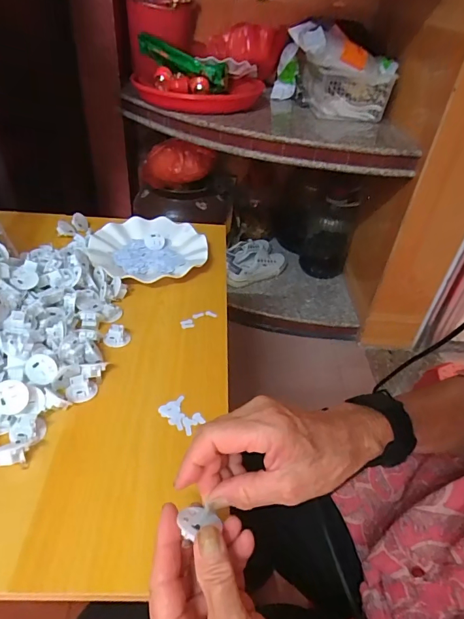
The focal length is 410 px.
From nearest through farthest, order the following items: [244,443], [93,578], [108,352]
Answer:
[244,443] < [93,578] < [108,352]

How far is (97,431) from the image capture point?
0.413 m

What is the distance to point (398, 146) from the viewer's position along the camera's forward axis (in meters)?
0.940

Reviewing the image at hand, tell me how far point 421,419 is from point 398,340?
985mm

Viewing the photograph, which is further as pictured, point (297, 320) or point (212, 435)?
point (297, 320)

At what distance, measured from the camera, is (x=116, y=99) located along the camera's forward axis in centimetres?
126.0

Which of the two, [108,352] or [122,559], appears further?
[108,352]

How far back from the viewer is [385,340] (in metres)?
1.251

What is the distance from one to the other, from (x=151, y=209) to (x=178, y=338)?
84.3 centimetres

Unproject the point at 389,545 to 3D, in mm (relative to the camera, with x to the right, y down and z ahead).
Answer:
(135, 202, 350)

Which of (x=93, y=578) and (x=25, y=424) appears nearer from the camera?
(x=93, y=578)

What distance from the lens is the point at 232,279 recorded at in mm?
1327

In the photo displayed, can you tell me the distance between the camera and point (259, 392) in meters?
1.228

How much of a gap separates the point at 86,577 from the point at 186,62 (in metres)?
1.141

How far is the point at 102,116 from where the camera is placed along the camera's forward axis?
1308mm

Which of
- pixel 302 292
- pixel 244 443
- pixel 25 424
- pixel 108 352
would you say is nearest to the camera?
pixel 244 443

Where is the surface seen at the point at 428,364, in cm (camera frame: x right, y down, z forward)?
(61.2, 17.2, 127.3)

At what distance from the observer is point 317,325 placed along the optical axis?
1.265 metres

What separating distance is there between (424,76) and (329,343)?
2.495 ft

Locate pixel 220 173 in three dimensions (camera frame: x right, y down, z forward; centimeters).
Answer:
(-4.2, -50.1, 150.3)

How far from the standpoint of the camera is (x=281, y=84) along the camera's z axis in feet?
3.827

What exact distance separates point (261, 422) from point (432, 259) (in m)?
0.962

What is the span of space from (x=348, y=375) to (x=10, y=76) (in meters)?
1.217
